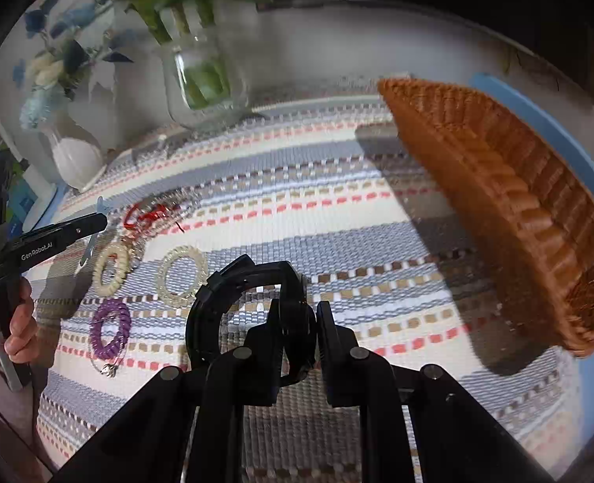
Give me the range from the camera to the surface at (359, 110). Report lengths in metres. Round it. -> The camera is 0.29 m from the surface at (359, 110).
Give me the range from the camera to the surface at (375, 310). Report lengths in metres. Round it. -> The camera is 0.14 m from the surface at (375, 310).
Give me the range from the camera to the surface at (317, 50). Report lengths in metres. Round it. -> The camera is 0.30 m from the surface at (317, 50).
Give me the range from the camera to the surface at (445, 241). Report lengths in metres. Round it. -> The camera is 0.16 m from the surface at (445, 241).
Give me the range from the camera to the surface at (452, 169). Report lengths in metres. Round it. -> The camera is 0.13 m from the surface at (452, 169).
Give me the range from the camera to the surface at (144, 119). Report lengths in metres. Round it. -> The camera is 0.36 m from the surface at (144, 119).
